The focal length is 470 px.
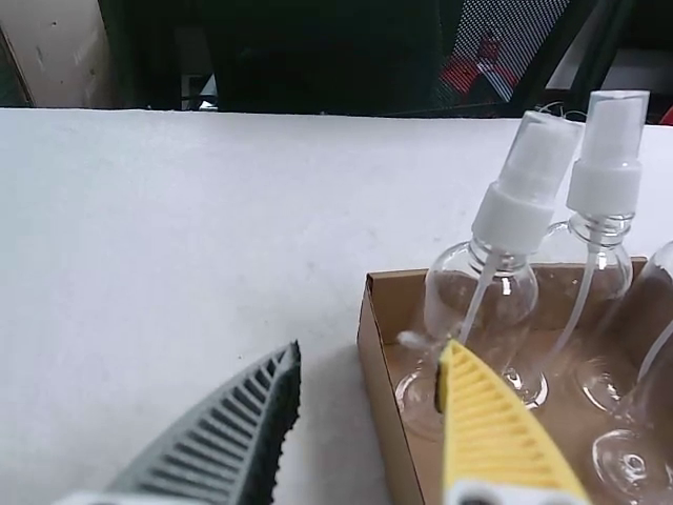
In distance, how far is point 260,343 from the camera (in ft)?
0.872

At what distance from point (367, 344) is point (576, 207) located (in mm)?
115

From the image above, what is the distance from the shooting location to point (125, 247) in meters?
0.313

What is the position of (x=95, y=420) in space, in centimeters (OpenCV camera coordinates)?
(-11.7, 8.1, 22.9)

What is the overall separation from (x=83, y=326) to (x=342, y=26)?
1.462 ft

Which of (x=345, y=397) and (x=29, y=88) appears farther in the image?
(x=29, y=88)

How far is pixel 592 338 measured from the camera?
26.7cm

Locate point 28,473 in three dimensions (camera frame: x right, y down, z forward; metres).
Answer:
(-0.137, 0.098, 0.210)

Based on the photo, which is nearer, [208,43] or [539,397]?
[539,397]

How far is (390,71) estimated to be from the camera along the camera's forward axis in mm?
603

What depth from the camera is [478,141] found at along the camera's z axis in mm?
437

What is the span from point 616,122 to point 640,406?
16.0cm

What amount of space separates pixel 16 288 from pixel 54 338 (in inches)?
1.94

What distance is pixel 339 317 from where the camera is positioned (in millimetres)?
283

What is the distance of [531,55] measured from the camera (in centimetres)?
59.5

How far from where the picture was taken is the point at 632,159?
0.521 feet

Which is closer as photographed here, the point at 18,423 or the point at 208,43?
the point at 18,423

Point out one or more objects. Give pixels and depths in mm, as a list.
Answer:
- box wall (378, 348): 212 mm
- capped bottle (484, 285): 167 mm
